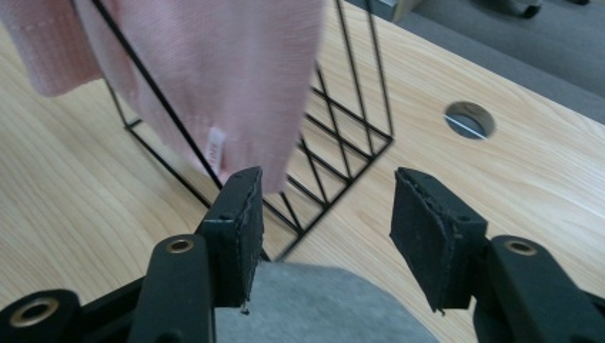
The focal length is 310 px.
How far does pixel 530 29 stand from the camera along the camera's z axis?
137.5cm

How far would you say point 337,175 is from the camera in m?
0.27

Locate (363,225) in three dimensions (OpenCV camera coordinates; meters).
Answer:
(0.048, 0.042, 0.244)

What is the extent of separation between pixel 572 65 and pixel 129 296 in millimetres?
1716

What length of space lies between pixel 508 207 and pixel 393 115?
0.13 m

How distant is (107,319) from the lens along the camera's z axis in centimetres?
6.1

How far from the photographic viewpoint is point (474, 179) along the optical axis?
0.884 feet

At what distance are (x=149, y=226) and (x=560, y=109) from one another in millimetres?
406

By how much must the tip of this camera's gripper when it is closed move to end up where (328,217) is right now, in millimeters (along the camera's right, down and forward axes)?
(13, 30, 134)

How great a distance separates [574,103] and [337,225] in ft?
4.49

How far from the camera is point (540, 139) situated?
0.970 feet

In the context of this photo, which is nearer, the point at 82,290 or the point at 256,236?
the point at 256,236

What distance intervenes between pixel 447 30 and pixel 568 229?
4.486 ft

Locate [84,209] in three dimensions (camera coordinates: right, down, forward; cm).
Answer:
(-17.1, 3.0, 24.3)

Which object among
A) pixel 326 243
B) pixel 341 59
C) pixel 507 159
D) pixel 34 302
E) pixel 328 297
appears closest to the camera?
pixel 34 302

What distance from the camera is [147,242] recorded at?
9.08 inches

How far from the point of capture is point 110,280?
0.21m

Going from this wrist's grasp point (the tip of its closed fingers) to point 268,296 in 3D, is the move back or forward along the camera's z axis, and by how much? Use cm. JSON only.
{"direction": "forward", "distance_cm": 9.2}

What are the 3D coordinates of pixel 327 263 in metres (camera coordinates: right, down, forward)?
(0.019, 0.067, 0.227)

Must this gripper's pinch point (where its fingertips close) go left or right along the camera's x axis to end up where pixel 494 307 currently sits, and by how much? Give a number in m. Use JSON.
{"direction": "right", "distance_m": 0.032}

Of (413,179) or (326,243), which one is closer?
(413,179)

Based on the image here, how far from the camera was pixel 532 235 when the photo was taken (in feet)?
0.80

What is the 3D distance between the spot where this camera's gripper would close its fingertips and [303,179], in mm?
151

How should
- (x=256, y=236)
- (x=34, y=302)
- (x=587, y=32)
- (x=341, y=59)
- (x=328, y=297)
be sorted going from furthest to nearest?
(x=587, y=32)
(x=341, y=59)
(x=328, y=297)
(x=256, y=236)
(x=34, y=302)

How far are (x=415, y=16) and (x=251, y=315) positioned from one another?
5.104 ft

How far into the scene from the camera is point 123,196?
249 millimetres

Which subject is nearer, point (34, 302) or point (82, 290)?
point (34, 302)
